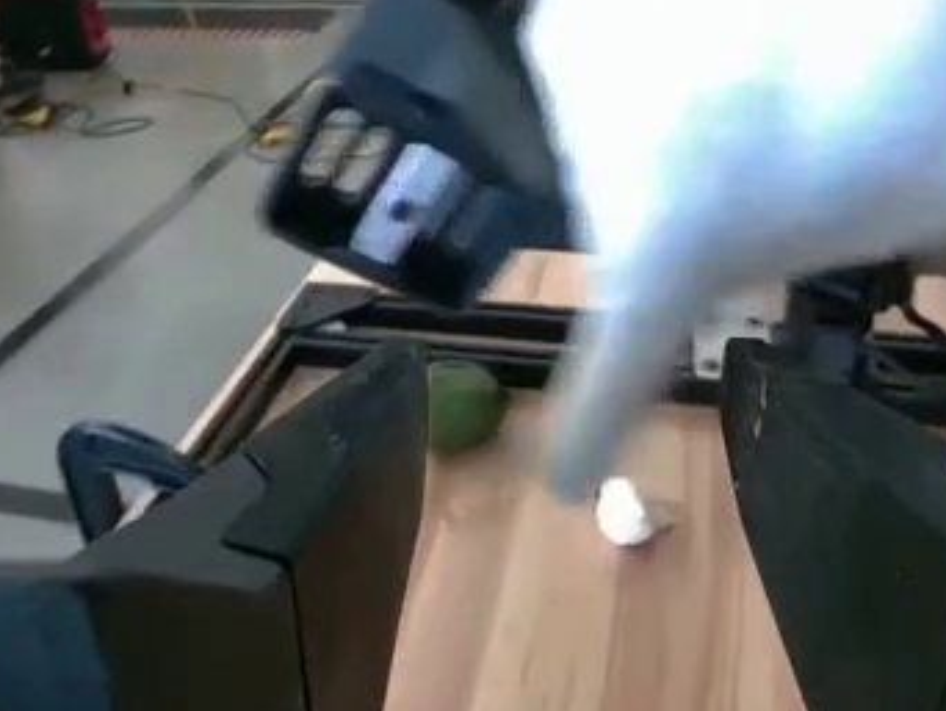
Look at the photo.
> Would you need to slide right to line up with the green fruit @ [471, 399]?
no
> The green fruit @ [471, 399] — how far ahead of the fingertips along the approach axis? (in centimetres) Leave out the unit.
38.2
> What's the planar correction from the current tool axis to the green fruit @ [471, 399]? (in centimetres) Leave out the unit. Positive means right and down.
(-3.1, 22.9)
